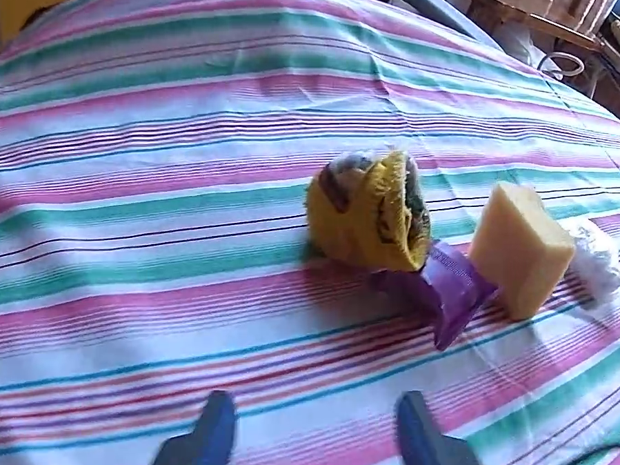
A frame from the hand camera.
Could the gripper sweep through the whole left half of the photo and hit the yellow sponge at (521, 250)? no
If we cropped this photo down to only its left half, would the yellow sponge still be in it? no
